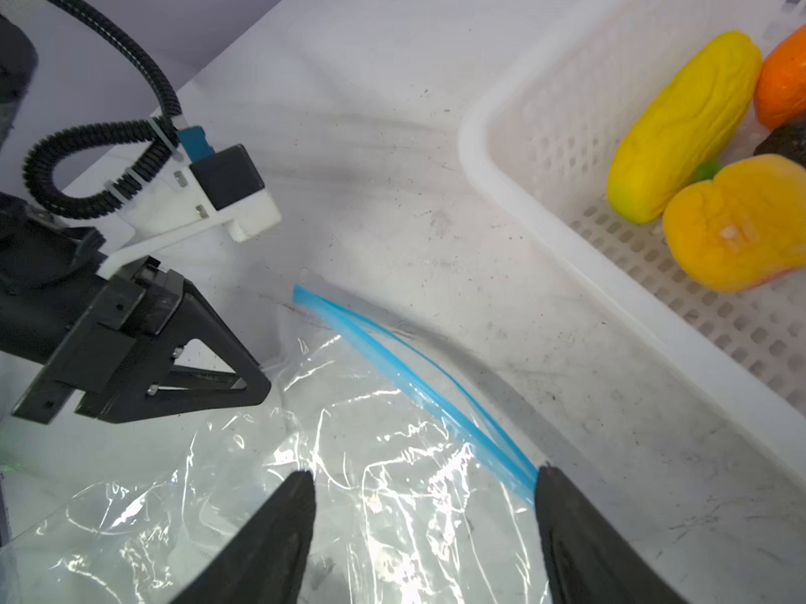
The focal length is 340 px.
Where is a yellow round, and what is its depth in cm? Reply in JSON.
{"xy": [749, 224], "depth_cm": 15.9}
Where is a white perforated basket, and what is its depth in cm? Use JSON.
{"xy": [470, 141], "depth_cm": 15.8}
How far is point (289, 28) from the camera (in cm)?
42.6
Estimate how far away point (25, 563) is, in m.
0.25
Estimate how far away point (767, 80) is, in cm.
20.1
